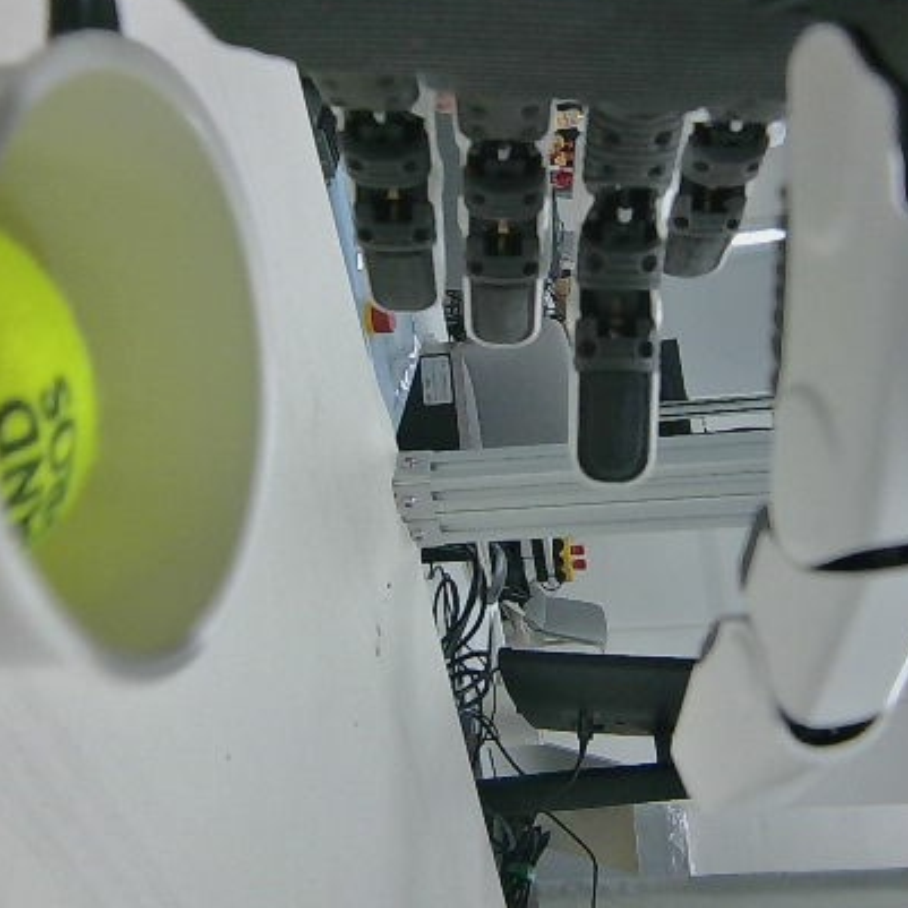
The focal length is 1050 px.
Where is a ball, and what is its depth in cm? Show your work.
Location: (37, 404)
Edges: (9, 236), (57, 525)
Size in pixels = sqrt((57 - 9)**2 + (525 - 236)**2) = 293 px
Actual size ~ 3.8 cm
Depth = focal length * actual size / size in pixels = 1050 * 3.8 / 293 = 13.6 cm
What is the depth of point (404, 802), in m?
0.69
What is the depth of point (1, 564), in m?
0.11
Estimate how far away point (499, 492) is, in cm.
71.6
